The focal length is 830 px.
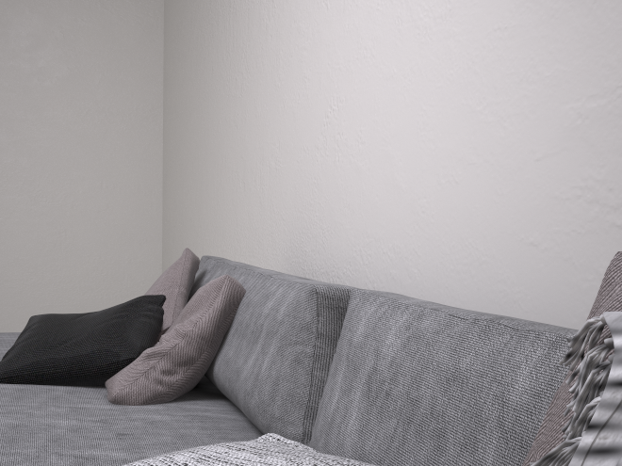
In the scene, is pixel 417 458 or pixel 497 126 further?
pixel 497 126

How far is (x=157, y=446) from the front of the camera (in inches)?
60.6

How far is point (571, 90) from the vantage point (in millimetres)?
1316

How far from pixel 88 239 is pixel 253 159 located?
9.55 feet

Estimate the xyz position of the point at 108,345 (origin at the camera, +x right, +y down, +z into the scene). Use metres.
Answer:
(-0.50, 0.27, 2.03)

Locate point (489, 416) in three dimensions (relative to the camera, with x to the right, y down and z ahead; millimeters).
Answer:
(186, 192, 870)

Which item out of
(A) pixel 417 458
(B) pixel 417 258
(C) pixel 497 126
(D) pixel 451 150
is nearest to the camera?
(A) pixel 417 458

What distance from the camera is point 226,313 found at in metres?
1.95

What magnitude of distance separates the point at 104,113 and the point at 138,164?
427 millimetres

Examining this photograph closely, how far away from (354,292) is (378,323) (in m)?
0.17

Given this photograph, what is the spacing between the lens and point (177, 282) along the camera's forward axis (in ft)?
7.95

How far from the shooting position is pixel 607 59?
1.23 meters

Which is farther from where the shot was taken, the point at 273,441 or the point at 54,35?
the point at 54,35

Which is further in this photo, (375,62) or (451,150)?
(375,62)

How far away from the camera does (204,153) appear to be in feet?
14.5

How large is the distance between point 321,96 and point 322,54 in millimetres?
126

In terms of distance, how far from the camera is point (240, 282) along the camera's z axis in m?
2.08

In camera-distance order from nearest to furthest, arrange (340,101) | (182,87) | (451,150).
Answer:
(451,150) < (340,101) < (182,87)

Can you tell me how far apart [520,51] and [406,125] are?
1.59 ft

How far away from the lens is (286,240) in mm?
2880

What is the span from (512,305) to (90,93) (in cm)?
495

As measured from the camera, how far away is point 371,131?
2.12 meters

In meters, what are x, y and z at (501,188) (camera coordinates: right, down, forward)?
(0.34, -0.08, 1.51)
